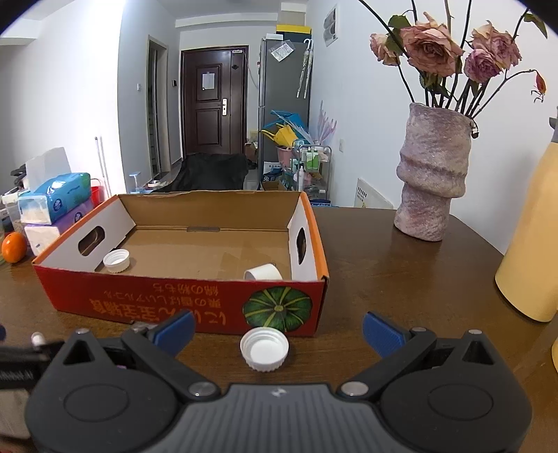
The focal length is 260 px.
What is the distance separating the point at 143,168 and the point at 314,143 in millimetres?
2138

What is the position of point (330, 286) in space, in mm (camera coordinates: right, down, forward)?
(60, 43, 309)

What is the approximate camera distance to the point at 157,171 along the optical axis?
3.298 m

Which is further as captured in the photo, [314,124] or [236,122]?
[236,122]

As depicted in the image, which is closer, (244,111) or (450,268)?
(450,268)

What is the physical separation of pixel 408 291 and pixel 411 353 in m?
0.264

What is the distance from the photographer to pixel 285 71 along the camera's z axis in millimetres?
2308

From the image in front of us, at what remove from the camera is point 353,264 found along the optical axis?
354 millimetres

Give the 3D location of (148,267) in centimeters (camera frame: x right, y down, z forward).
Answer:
(-18.1, 2.2, 32.6)

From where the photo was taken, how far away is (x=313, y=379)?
0.200 m

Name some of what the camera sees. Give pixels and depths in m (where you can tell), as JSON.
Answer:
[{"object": "white ring", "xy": [263, 272]}, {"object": "white bottle cap", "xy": [264, 349], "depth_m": 0.210}, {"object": "red cardboard box", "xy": [157, 300], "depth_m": 0.212}]

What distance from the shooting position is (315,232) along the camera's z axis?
27.1cm

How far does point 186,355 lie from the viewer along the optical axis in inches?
8.41

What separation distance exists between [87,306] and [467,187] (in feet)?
2.806

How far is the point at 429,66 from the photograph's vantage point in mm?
202

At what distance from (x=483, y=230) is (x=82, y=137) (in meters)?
3.181

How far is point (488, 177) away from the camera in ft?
1.605

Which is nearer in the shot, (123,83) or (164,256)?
(164,256)
